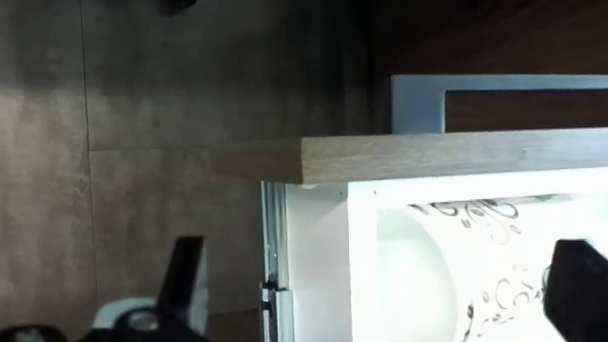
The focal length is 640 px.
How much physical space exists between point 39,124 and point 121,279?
0.901 ft

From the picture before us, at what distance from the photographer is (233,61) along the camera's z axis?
106.2cm

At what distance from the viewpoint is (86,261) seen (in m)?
0.976

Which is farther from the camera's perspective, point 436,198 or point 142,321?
point 436,198

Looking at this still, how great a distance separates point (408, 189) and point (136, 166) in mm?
780

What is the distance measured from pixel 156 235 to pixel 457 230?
0.772m

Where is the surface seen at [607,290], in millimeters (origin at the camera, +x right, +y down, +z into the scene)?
(63, 25, 138)

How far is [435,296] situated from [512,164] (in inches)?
2.96

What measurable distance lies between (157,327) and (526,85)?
32.2 centimetres

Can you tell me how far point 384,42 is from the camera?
106.7 centimetres

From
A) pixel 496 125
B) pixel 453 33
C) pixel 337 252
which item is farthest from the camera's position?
pixel 453 33

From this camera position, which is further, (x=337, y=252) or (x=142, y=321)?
(x=337, y=252)

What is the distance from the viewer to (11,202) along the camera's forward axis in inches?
36.76

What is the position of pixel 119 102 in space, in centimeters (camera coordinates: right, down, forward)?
(-29.2, -10.9, 99.2)

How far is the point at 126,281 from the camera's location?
0.999 m

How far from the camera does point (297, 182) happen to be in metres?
0.258

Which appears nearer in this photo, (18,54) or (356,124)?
(18,54)

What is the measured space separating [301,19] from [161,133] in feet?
1.032

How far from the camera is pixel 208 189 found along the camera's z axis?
1053mm

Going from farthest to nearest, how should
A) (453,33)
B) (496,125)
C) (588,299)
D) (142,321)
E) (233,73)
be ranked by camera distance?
1. (233,73)
2. (453,33)
3. (496,125)
4. (588,299)
5. (142,321)

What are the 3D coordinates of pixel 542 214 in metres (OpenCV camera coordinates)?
(0.128, 0.024, 0.353)

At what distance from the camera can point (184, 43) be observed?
40.55 inches

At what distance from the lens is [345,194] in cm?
28.6
